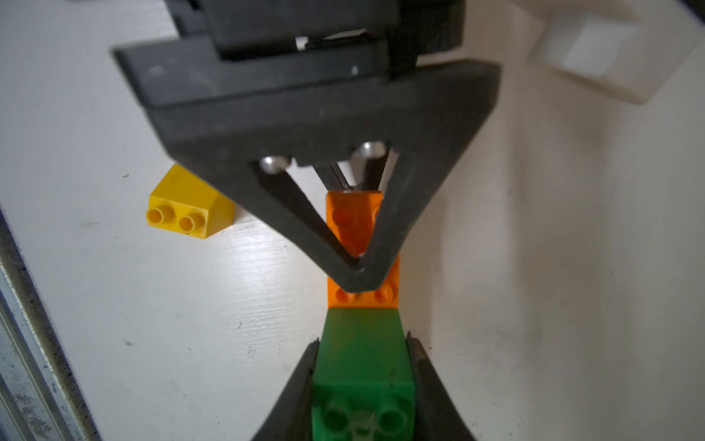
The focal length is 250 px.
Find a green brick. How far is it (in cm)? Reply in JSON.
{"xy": [363, 377], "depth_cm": 7.4}
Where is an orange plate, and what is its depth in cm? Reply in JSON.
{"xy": [353, 207], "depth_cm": 9.8}
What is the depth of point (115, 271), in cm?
16.4
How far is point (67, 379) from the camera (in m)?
0.184
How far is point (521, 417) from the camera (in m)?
0.196
